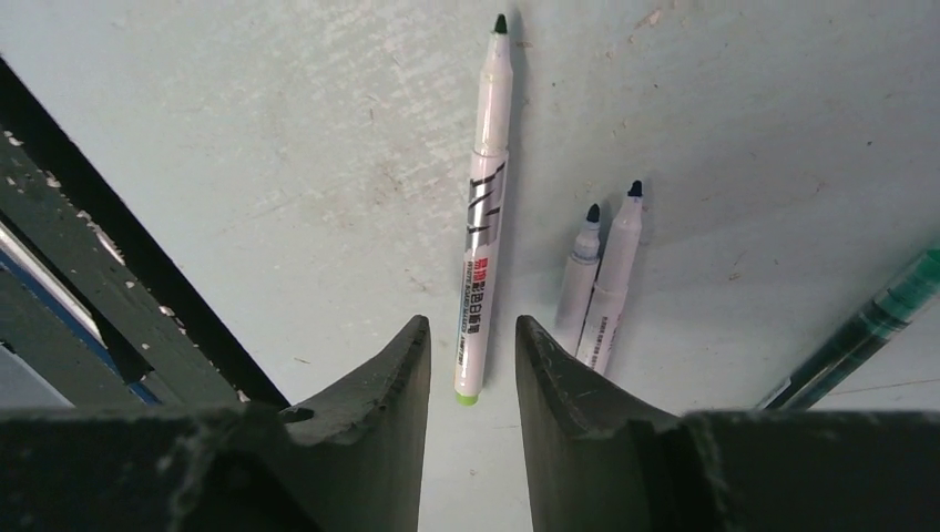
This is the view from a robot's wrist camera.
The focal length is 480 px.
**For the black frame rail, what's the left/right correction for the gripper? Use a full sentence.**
The lateral move that lines the hand up with the black frame rail is 0.166 metres to the left.

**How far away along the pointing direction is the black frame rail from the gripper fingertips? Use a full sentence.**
The remaining forward travel before the fingers are even with the black frame rail is 0.042 metres.

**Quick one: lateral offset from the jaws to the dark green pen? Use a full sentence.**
The arm's lateral step to align the jaws with the dark green pen is 0.109 metres to the right.

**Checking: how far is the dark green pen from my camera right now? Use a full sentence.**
In this image, the depth of the dark green pen is roughly 0.130 metres.

